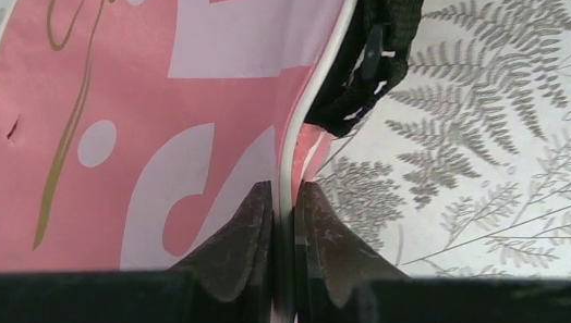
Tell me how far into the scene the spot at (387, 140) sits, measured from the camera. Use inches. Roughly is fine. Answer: 11in
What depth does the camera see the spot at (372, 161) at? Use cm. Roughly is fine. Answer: 27cm
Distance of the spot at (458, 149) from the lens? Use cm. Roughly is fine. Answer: 27cm
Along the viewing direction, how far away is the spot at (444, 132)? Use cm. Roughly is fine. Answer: 27cm
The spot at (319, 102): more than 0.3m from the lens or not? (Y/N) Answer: N
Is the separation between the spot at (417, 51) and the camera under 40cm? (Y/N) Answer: Y
